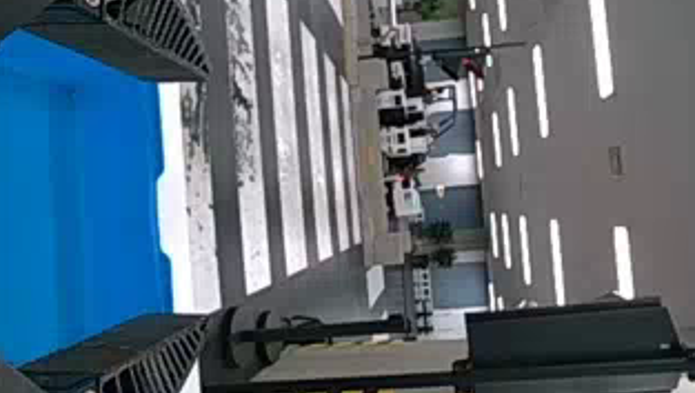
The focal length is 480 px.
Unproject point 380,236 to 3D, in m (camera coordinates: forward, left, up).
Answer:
(7.266, -0.515, -0.607)

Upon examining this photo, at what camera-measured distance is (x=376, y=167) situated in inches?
302.40

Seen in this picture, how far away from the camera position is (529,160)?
7.575 meters

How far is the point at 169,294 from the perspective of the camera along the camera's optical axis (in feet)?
1.625

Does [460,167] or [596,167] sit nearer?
[596,167]

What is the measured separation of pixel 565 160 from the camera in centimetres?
562.8

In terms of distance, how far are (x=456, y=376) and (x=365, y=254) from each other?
539.4 centimetres

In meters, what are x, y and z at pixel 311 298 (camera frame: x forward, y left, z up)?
(4.067, 0.291, -0.861)

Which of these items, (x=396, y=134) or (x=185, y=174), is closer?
(x=185, y=174)

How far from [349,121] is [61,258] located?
20.850 ft

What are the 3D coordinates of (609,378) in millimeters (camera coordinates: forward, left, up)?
(1618, -920, -641)

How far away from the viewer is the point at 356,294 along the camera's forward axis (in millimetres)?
6072

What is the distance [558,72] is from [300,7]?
10.539 ft

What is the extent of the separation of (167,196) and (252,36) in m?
2.762

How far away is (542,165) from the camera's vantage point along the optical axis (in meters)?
6.717

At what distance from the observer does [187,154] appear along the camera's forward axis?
7.320 ft

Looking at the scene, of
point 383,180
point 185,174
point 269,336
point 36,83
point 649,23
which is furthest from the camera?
point 383,180

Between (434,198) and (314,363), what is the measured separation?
978.7 cm

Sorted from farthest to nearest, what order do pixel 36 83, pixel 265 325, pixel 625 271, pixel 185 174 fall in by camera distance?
pixel 625 271 > pixel 265 325 > pixel 185 174 > pixel 36 83

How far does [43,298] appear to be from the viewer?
1.425 ft

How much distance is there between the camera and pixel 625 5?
12.008 feet

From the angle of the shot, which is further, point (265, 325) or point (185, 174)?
point (265, 325)

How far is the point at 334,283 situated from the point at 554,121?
347.2 cm
